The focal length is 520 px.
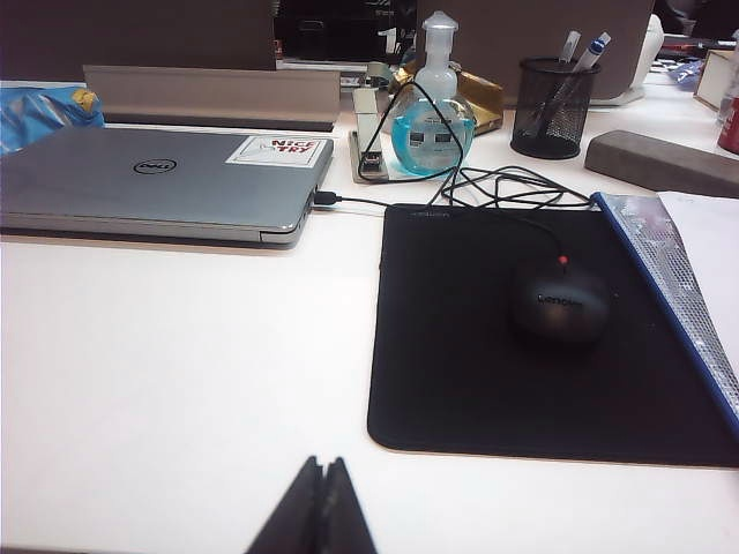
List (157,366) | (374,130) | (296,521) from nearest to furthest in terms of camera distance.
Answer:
1. (296,521)
2. (157,366)
3. (374,130)

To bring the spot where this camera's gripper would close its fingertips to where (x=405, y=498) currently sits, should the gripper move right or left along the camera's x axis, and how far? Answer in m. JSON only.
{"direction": "right", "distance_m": 0.023}

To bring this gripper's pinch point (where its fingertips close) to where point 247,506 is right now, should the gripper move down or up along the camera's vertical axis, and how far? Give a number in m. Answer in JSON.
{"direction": "down", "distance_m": 0.068}

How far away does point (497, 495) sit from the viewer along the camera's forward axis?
0.246 metres

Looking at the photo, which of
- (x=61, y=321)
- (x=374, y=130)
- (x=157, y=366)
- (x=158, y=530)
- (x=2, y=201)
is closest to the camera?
(x=158, y=530)

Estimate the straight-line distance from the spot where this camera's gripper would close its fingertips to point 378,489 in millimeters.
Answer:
165

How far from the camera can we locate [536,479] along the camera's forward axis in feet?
0.832

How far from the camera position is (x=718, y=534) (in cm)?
23.0

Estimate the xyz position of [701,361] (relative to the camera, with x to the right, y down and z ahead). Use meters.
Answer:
(0.190, 0.051, 0.308)

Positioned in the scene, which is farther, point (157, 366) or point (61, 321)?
point (61, 321)

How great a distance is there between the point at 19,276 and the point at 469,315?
333mm

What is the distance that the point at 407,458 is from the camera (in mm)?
263

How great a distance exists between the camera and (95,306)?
36.4 cm

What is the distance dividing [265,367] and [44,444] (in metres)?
0.116

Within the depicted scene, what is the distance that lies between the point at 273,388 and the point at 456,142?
0.356 m

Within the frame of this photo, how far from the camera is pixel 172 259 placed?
41.9 cm

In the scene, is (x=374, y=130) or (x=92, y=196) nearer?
(x=92, y=196)

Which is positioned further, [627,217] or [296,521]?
[627,217]

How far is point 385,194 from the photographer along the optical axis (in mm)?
534

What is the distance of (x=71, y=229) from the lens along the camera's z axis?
43.8 cm

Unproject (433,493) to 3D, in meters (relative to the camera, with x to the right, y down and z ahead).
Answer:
(0.027, 0.102, 0.246)

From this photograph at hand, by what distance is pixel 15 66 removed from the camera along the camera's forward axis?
81.6 cm

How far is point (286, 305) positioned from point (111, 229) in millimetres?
178

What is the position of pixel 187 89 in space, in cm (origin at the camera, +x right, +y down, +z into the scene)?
(-27.2, -26.8, 76.1)

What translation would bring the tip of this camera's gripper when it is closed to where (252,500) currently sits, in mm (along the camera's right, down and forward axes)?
(-48, 66, 146)

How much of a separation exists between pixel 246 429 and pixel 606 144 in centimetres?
49.6

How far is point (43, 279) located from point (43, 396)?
0.130 m
